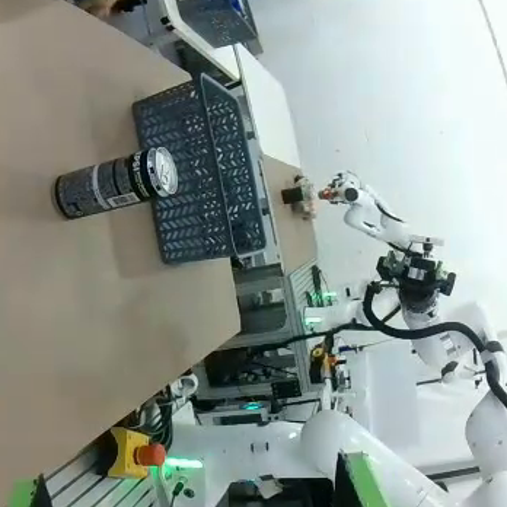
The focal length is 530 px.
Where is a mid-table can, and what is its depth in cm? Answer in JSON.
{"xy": [120, 179], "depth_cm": 55.1}
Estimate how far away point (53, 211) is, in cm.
58.7
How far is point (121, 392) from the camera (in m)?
0.68
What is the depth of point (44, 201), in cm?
57.4
